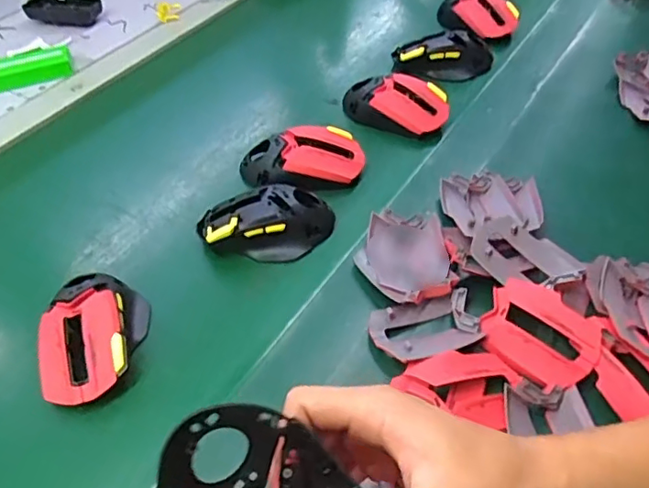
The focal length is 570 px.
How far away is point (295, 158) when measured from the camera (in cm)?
52.9

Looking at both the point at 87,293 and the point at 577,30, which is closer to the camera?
the point at 87,293

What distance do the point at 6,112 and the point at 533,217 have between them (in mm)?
576

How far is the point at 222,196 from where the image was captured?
0.533 meters

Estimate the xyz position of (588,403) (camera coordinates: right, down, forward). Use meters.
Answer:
(0.173, 0.105, 0.375)

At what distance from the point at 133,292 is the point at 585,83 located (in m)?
0.525

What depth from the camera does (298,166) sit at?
52.6 centimetres

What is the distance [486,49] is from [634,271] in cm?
36.1

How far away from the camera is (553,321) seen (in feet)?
1.309

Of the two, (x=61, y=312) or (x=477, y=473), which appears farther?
(x=61, y=312)

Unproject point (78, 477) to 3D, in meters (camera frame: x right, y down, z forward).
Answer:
(-0.157, 0.149, 0.365)

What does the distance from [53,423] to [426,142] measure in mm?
418

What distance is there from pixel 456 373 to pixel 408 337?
0.177ft

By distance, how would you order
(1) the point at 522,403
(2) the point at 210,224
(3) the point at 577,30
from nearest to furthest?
(1) the point at 522,403, (2) the point at 210,224, (3) the point at 577,30

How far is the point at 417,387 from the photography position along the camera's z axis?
36.9 centimetres

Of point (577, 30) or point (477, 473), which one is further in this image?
point (577, 30)

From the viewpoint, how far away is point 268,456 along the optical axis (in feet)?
0.857

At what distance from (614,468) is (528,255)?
0.209 metres

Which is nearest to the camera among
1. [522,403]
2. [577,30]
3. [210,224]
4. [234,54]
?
[522,403]

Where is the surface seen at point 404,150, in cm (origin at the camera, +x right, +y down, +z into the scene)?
(8.3, -9.6, 59.0)

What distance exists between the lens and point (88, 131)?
0.598 metres

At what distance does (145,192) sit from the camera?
561mm

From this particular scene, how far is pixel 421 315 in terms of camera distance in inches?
17.03
